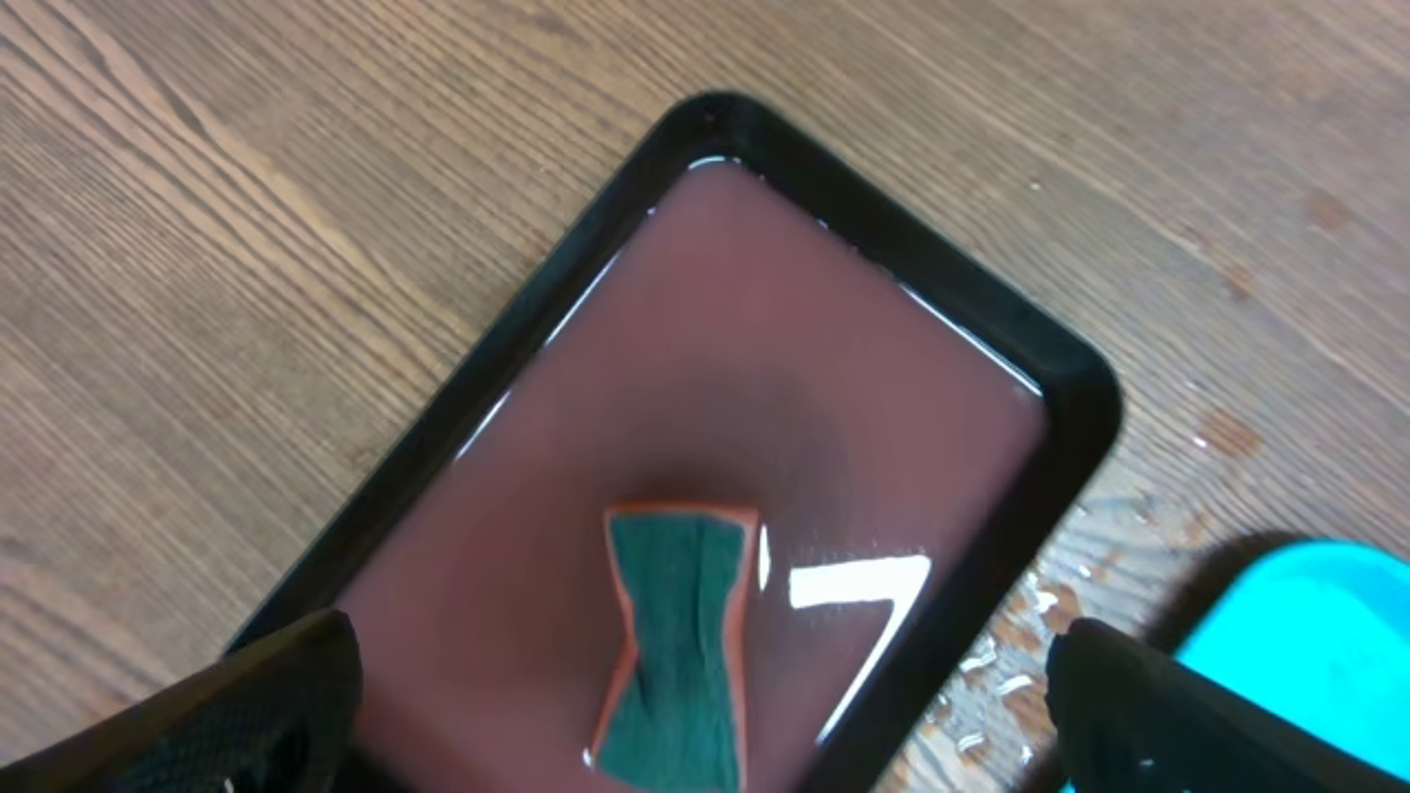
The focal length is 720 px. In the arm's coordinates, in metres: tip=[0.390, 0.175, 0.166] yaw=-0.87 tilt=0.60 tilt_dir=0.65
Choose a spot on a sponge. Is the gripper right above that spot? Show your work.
Sponge: at (668, 741)
Where the gripper would land: (688, 561)
Gap right in the picture ≈ -0.005 m
Gap up in the picture ≈ -0.059 m
Picture right, in the arm's axes = (cos(yaw), sin(yaw)) = (cos(-0.87), sin(-0.87)) = (0.645, -0.764)
Picture up, in the arm's axes = (-sin(yaw), cos(yaw)) = (0.764, 0.645)
Move = gap right × picture right + gap up × picture up = -0.005 × (0.645, -0.764) + (-0.059) × (0.764, 0.645) = (-0.048, -0.034) m
New position = tip + move = (0.390, 0.175) + (-0.048, -0.034) = (0.342, 0.141) m
Distance to move = √((-0.048)² + (-0.034)²) = 0.059 m
Lined up (within 0.02 m)? 0.059 ≥ 0.02, so no
